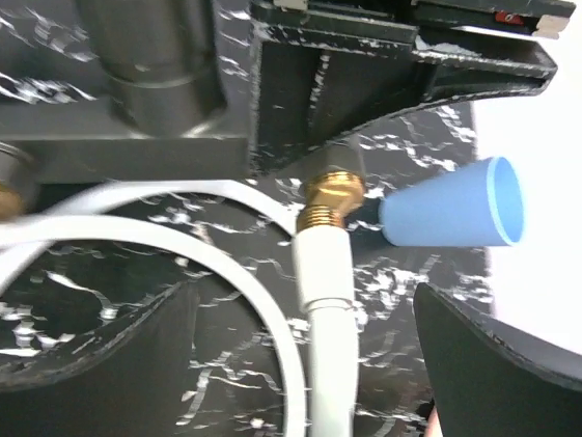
1. Relative to the camera, is the surface at (39, 45) nearer than the surface at (305, 361)? Yes or no?
Yes
2. How far is the surface at (247, 146) from me, looking through this camera in inches?
7.2 inches
3. Assess if the surface at (130, 0) is at a larger distance from the camera than the surface at (452, 345). Yes or no?
Yes
